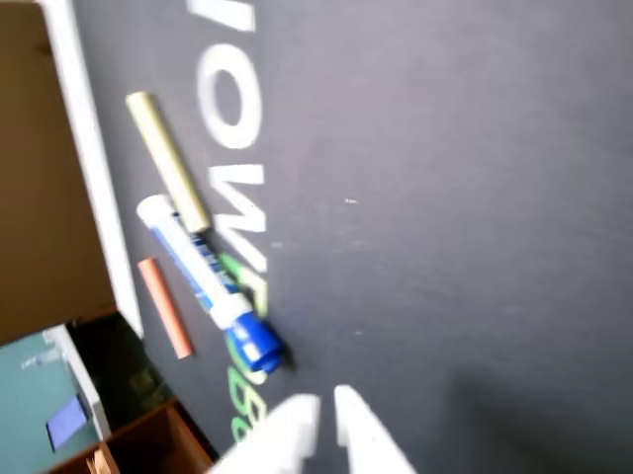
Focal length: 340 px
Which object lies further away from the lens, the marker at pixel x=203, y=281 or the spot at x=95, y=267?

the spot at x=95, y=267

How far from the camera would you say the spot at x=430, y=288 is? Round it.

approx. 10 cm

The spot at x=11, y=65: less than 80 cm from camera? Answer yes or no.

yes

distance from camera to the spot at x=444, y=332? Round it.

approx. 10 cm

Which is farther out, the spot at x=189, y=41 or the spot at x=13, y=420?

the spot at x=13, y=420

Along the viewing direction, how far away is the spot at x=22, y=377? Round it.

approx. 197 cm

What's the 3D distance the marker at pixel x=203, y=281 to the spot at x=444, y=332? Round it.

approx. 12 cm

